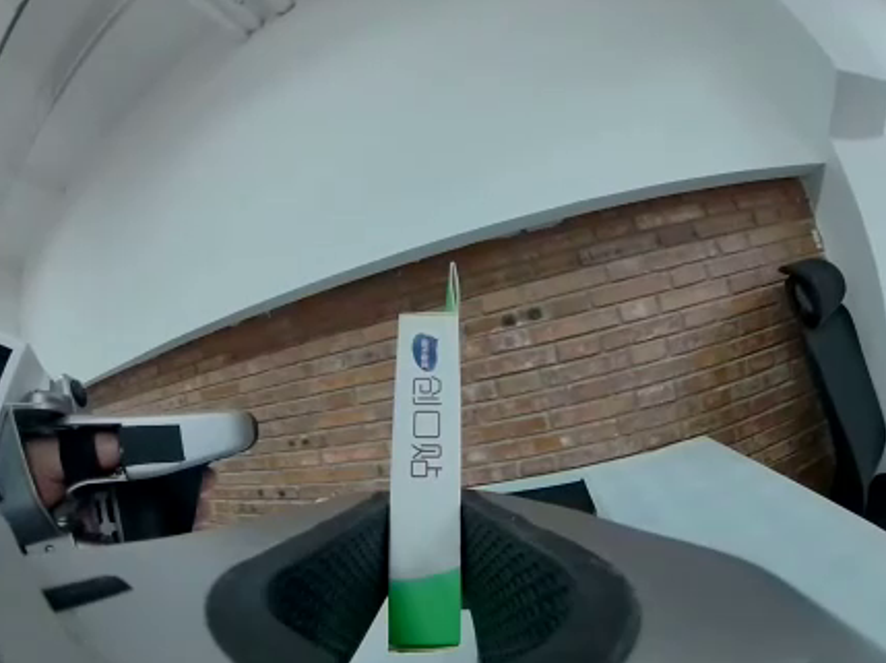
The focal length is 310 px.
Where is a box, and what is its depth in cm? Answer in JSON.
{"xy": [422, 517], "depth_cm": 9.6}
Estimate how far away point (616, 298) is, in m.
0.76
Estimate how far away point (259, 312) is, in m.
0.93
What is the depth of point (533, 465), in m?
0.80
